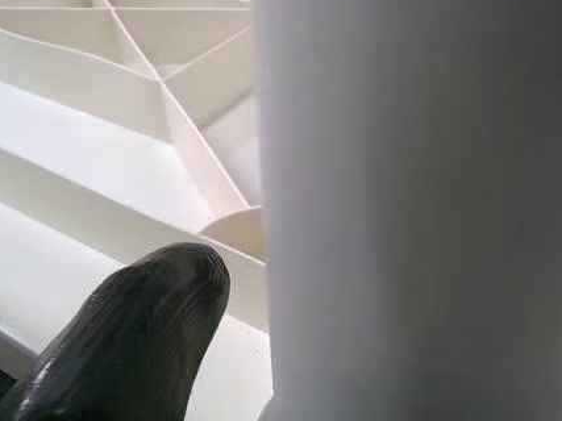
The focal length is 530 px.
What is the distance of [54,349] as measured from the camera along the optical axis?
65mm

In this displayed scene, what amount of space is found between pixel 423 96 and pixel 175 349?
47 mm

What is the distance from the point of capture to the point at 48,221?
0.180m

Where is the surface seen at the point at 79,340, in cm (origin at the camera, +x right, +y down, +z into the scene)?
(-2.3, 1.5, 6.5)

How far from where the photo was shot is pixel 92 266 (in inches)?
6.46

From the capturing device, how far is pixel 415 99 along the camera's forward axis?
1.81 inches

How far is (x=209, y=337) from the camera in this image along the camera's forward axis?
0.269 feet

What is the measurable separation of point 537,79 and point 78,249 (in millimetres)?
156

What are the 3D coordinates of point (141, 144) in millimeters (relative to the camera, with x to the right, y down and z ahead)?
(-58, -28, 229)

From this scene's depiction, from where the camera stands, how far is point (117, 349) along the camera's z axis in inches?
2.55

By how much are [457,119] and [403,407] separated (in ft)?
0.108

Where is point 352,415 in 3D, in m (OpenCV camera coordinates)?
(0.008, 0.024, 0.063)

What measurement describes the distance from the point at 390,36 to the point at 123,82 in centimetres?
20.5

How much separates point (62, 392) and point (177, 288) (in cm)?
2.1

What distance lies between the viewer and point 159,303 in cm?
7.3

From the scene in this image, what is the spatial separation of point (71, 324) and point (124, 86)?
0.179 meters

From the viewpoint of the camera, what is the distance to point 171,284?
0.252 ft

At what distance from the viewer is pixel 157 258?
8.6 centimetres
